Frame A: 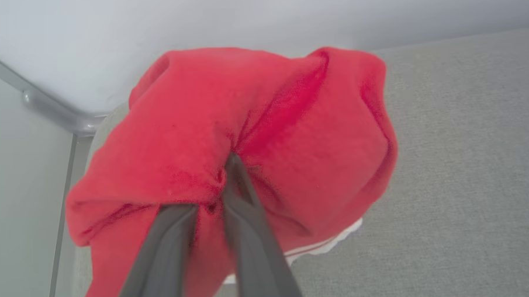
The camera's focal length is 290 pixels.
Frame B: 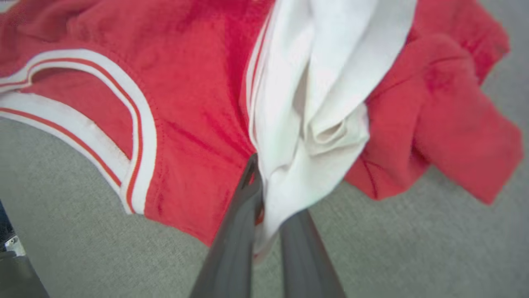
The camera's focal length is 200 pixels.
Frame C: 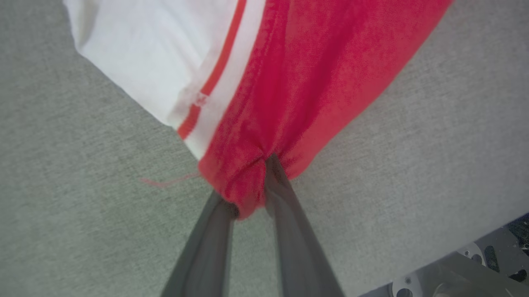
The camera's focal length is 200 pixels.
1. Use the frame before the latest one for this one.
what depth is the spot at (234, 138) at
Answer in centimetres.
13 centimetres.
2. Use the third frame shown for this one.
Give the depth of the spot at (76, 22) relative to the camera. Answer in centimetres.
9 centimetres.
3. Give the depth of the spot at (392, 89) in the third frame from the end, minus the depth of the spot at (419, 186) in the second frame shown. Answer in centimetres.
23 centimetres.
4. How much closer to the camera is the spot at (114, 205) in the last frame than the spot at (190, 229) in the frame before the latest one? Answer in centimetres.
3 centimetres.
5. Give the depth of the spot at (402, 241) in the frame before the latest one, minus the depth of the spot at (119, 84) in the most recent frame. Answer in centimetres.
3 centimetres.
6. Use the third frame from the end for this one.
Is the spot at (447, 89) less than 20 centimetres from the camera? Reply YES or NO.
NO.
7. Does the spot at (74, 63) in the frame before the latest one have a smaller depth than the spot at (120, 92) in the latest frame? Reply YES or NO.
NO.
